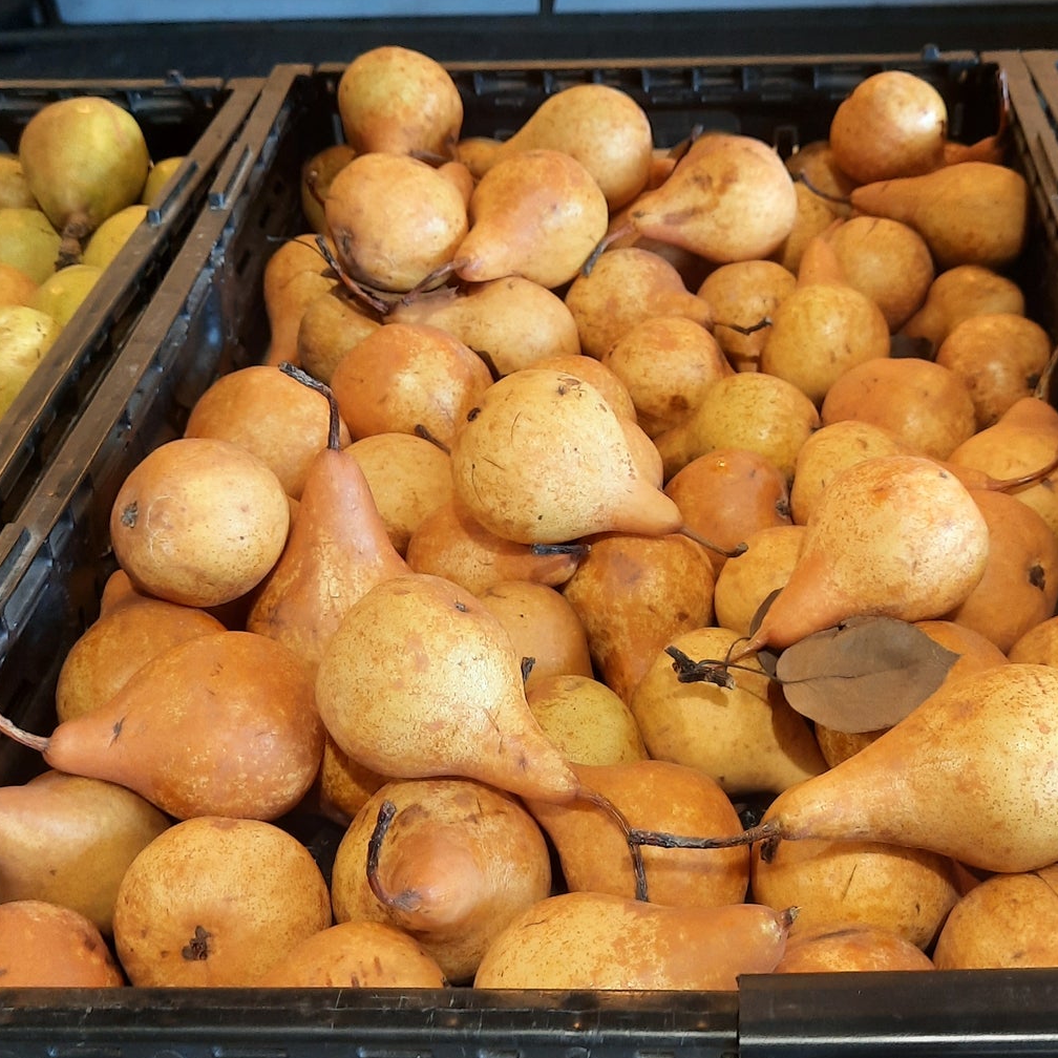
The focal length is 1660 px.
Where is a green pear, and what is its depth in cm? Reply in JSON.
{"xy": [83, 165], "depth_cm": 79.7}
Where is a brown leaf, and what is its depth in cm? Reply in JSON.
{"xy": [863, 674], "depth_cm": 50.3}
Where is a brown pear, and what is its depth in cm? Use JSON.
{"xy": [974, 776], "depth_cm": 44.9}
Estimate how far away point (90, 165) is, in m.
0.80
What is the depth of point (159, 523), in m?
0.54
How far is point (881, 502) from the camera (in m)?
0.52
